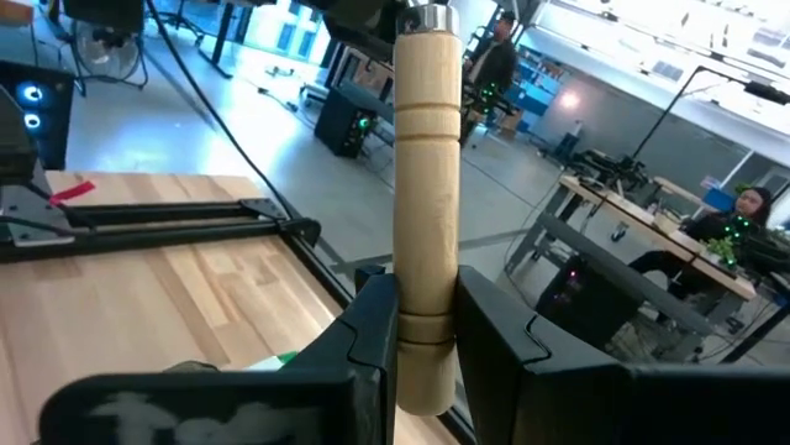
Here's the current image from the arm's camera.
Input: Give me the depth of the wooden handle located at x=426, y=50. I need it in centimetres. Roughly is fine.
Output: Around 9 centimetres.
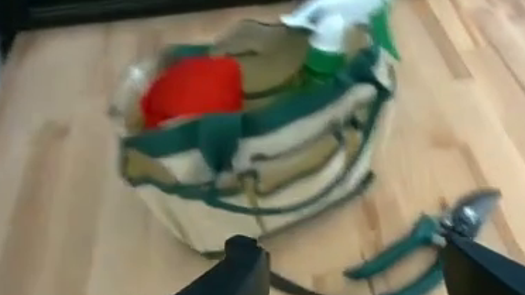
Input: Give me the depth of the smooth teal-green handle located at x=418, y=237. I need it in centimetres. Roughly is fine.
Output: Around 37 centimetres.
